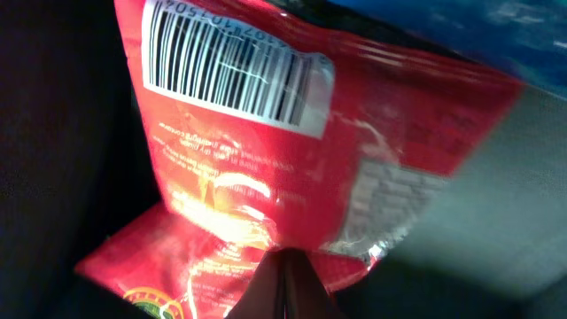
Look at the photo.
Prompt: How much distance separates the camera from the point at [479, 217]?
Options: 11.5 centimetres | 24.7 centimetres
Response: 11.5 centimetres

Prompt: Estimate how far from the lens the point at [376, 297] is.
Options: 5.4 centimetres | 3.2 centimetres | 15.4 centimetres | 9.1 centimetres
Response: 15.4 centimetres

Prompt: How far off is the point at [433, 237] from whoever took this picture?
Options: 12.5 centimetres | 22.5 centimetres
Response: 12.5 centimetres

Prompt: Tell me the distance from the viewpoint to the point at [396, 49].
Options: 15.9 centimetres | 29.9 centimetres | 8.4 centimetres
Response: 8.4 centimetres

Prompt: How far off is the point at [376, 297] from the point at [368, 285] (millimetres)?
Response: 11 millimetres

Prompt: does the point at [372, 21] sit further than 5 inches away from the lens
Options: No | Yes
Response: No

